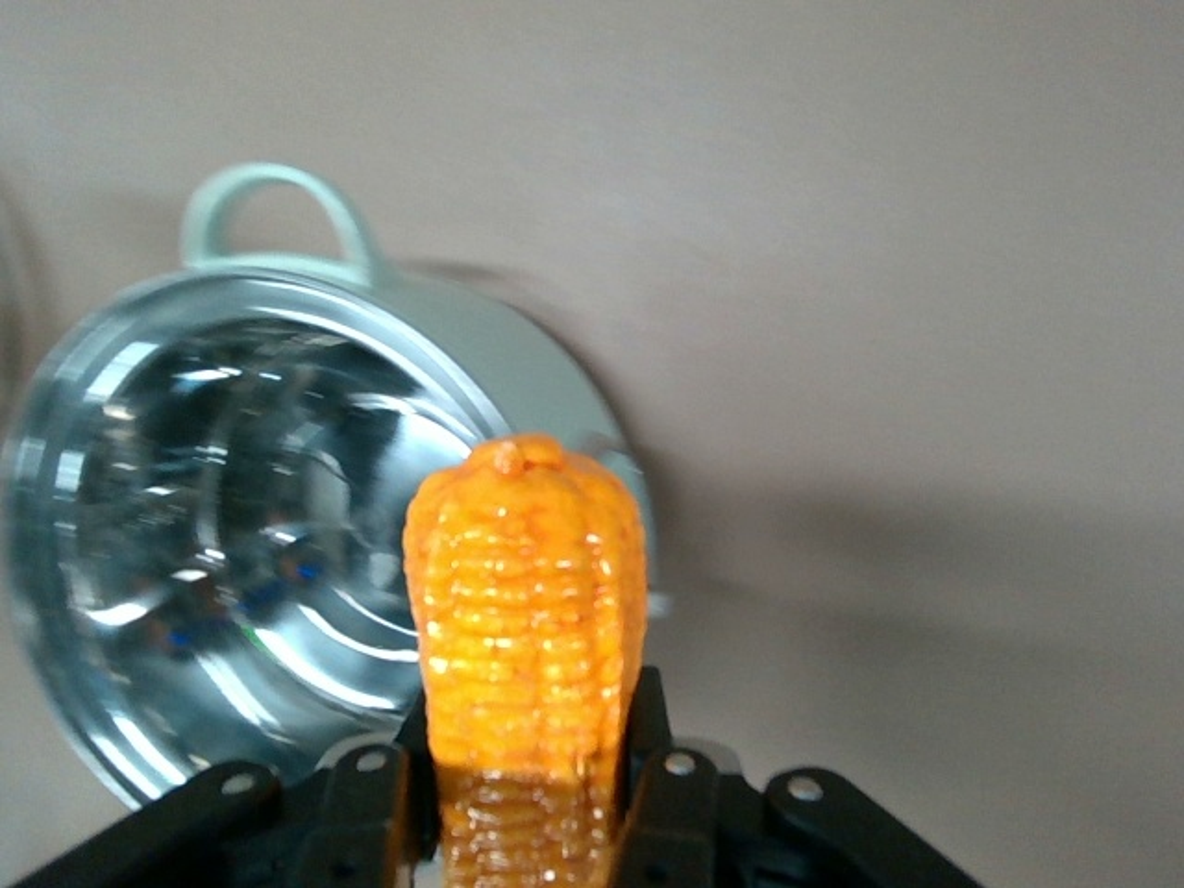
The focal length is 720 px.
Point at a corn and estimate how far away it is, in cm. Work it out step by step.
Pixel: (524, 546)
Edge pixels: (422, 664), (640, 658)
Size in the image = sqrt((640 - 422)**2 + (664 - 658)**2) = 218 px
Real size ~ 3.8 cm
Distance = focal length * real size / size in the image = 720 * 3.8 / 218 = 12.6 cm
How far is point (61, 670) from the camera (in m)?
0.29
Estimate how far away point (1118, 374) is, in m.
0.31
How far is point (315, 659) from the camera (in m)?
0.35
